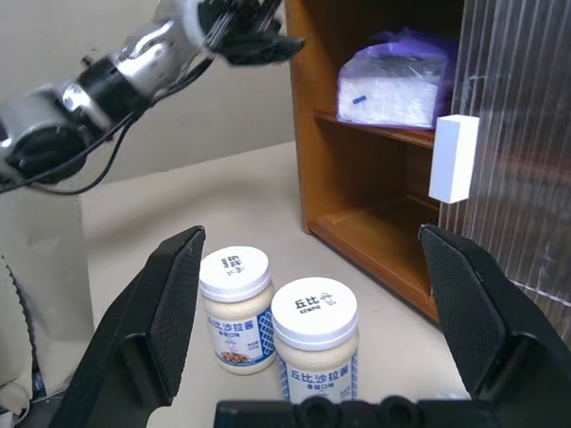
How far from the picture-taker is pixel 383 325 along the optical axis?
33.7cm

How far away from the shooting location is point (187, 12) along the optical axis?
30.0 centimetres

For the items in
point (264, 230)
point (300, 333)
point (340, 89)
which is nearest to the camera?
point (300, 333)

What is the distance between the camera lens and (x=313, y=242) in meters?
0.472

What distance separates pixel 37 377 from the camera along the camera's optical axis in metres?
1.103

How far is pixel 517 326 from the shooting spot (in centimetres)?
6.8

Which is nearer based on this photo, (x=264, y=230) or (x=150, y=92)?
(x=150, y=92)

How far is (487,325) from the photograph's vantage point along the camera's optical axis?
2.88 inches

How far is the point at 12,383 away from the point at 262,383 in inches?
45.41

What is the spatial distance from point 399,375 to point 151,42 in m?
0.352

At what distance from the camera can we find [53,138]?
0.310 m

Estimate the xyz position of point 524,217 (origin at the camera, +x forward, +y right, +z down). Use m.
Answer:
(0.234, 0.150, 0.002)

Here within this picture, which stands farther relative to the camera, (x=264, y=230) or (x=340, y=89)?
(x=264, y=230)

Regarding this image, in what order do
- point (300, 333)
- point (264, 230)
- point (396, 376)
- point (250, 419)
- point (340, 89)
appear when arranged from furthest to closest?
point (264, 230) → point (340, 89) → point (396, 376) → point (300, 333) → point (250, 419)

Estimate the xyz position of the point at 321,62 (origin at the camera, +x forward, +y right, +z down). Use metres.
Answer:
(0.406, 0.040, -0.164)

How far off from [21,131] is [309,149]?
0.278 metres

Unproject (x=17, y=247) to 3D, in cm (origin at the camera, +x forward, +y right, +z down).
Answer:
(98.1, -71.6, 8.8)

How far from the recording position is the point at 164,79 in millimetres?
347

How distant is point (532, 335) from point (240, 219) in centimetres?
48.3

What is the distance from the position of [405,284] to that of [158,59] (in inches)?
12.06

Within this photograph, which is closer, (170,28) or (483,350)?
(483,350)

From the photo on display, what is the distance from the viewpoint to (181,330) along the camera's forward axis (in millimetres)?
86
